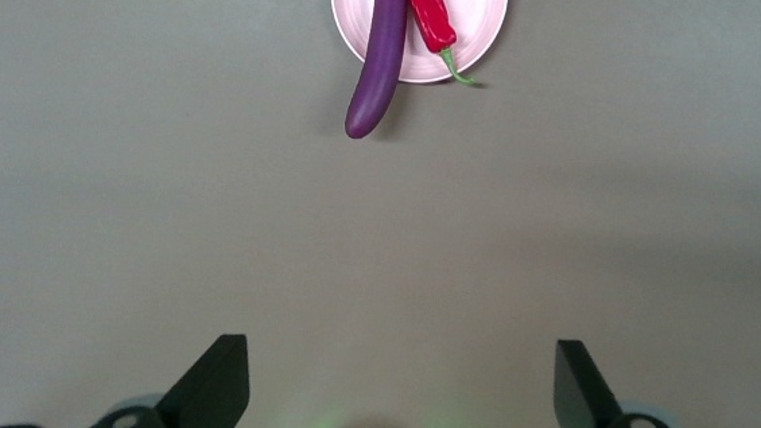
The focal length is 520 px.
Whether the eggplant at pixel (x=381, y=69) is to the gripper's right. (Y/N)
N.

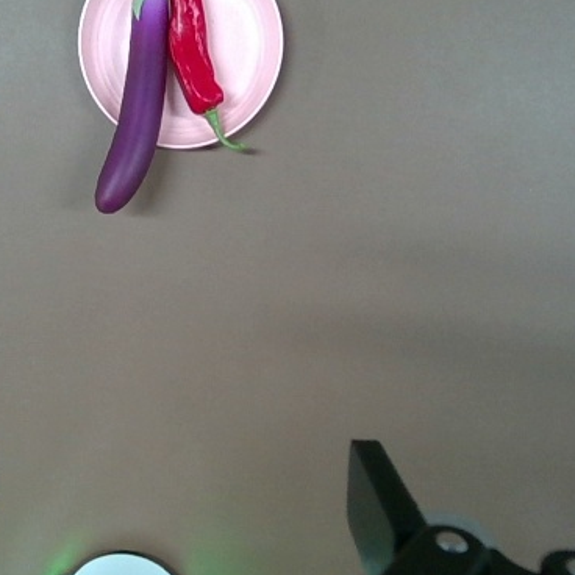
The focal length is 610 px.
Whether the eggplant at pixel (x=139, y=117) is to the gripper's right. (Y/N)
N.

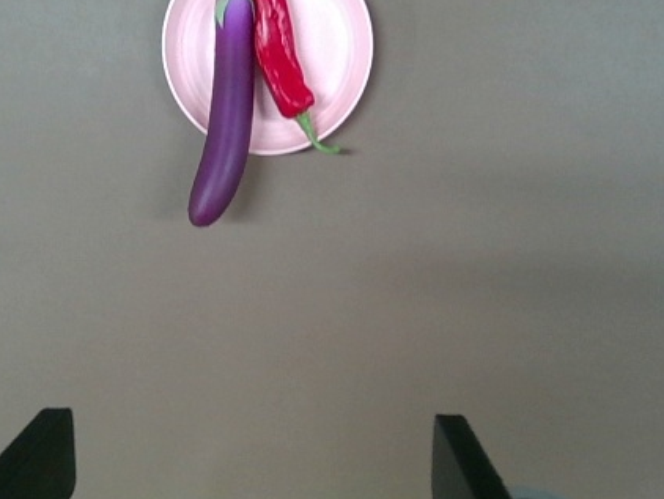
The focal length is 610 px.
Whether the eggplant at pixel (x=230, y=118) is to the gripper's right. (Y/N)
N.

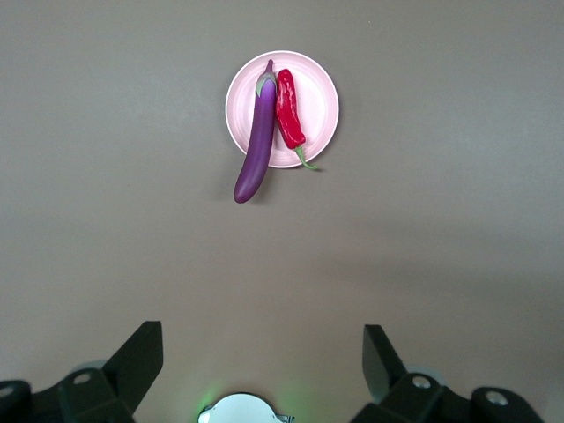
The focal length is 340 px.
Whether the eggplant at pixel (x=256, y=165) is to the gripper's right. (Y/N)
N.

